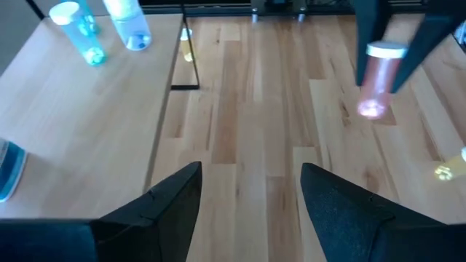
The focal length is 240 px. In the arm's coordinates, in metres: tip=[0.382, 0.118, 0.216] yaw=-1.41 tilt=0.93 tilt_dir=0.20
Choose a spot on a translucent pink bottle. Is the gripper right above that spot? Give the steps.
Translucent pink bottle: at (378, 80)
Where the gripper would land: (253, 246)
Offset right in the picture ~ 0.102 m
Offset up in the picture ~ 0.092 m
Picture right, in the arm's axes = (cos(yaw), sin(yaw)) = (cos(-1.41), sin(-1.41)) = (0.160, -0.987)
Picture up, in the arm's axes = (-sin(yaw), cos(yaw)) = (0.987, 0.160)
Move = offset right * picture right + offset up * picture up = 0.102 * (0.160, -0.987) + 0.092 * (0.987, 0.160) = (0.107, -0.086) m
Target = tip + move = (0.382, 0.118) + (0.107, -0.086) = (0.489, 0.032) m
Distance to move = sqrt(0.107**2 + (-0.086)**2) = 0.137 m
Lined up (within 0.02 m)? 0.137 >= 0.02, so no
